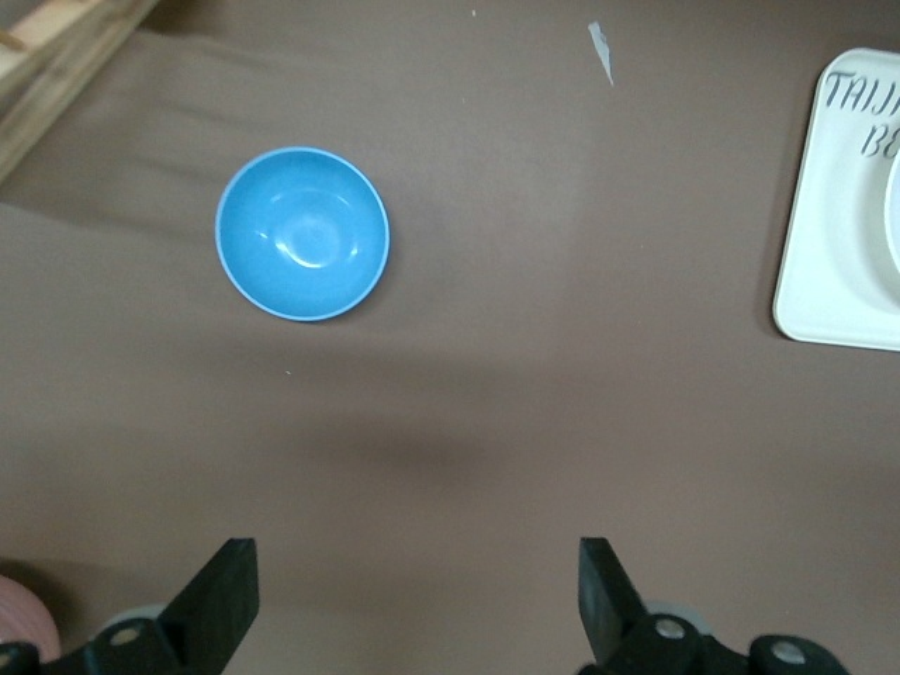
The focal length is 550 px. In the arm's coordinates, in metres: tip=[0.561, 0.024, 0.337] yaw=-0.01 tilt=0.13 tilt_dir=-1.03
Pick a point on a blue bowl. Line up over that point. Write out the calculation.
Blue bowl: at (301, 218)
Where the gripper would land: (418, 340)
Offset right in the image: about -0.094 m
Offset up in the image: about 0.110 m
Image right, in the arm's axes = (cos(yaw), sin(yaw)) = (cos(-0.01), sin(-0.01)) = (1.000, -0.010)
Image up, in the arm's axes = (-sin(yaw), cos(yaw)) = (0.010, 1.000)
Move = offset right * image right + offset up * image up = -0.094 * (1.000, -0.010) + 0.110 * (0.010, 1.000) = (-0.093, 0.111) m
New position = tip + move = (0.561, 0.024) + (-0.093, 0.111) = (0.468, 0.135) m
Distance to move = sqrt((-0.093)^2 + 0.111^2) = 0.145 m
Already lined up (within 0.02 m)? 0.145 >= 0.02, so no
